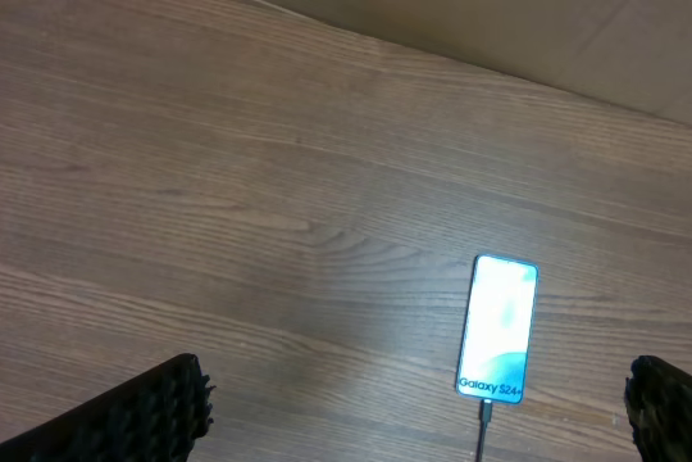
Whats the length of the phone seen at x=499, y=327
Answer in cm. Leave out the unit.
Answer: 15.8
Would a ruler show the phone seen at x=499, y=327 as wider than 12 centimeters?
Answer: nope
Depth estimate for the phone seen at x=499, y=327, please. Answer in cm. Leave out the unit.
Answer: 47.5
